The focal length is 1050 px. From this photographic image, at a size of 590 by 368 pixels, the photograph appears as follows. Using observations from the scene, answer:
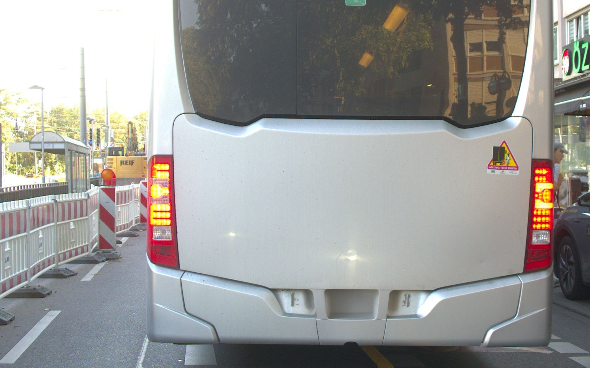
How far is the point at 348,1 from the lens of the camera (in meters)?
6.23

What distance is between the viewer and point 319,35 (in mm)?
6291

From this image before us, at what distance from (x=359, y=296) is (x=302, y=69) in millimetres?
1394

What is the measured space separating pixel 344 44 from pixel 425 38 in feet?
1.57

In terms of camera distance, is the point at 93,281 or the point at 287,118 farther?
the point at 93,281

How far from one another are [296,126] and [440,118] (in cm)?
86

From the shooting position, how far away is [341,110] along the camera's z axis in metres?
6.23

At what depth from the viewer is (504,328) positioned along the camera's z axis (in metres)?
6.27

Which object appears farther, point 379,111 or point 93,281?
point 93,281

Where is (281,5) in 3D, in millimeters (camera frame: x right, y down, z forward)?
(-66, -1040, 6306)

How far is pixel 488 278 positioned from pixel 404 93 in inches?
47.7

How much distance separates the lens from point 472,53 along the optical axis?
6.29 meters

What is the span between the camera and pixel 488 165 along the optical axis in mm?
6291

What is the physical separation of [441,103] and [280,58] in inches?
39.4

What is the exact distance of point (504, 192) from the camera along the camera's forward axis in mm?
6276

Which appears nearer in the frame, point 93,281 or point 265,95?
point 265,95

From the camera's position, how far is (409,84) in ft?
20.5

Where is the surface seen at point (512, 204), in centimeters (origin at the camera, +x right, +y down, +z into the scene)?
(131, 14, 628)

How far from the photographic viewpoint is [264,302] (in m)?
6.28

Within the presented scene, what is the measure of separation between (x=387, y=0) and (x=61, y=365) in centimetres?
381

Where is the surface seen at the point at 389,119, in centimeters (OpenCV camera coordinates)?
(58, -36, 628)
